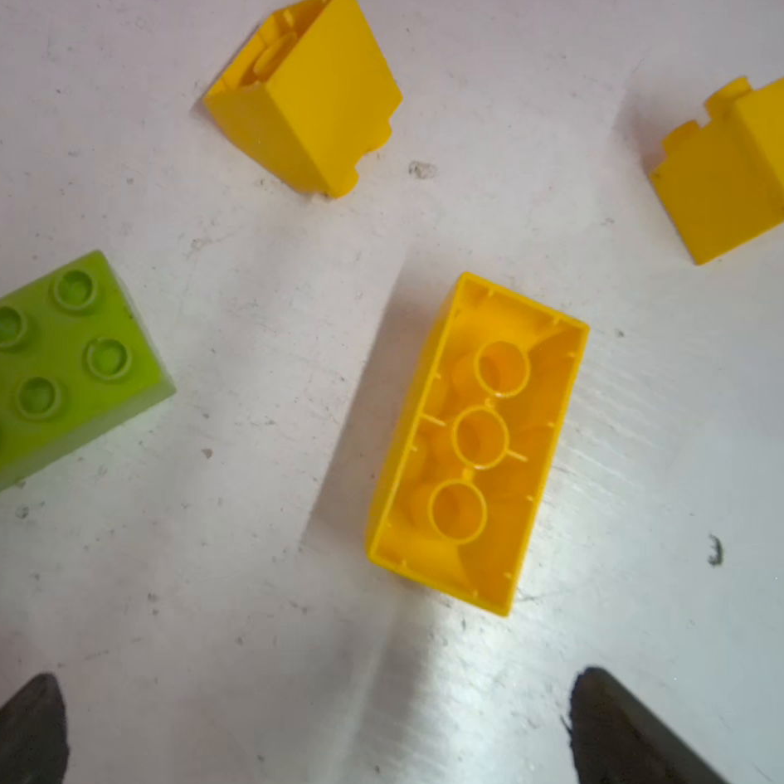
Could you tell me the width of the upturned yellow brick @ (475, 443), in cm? Roughly 3.4 cm.
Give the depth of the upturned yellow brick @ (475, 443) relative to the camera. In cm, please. Roughly 13.0 cm.
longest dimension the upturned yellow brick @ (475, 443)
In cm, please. Roughly 6.5 cm.
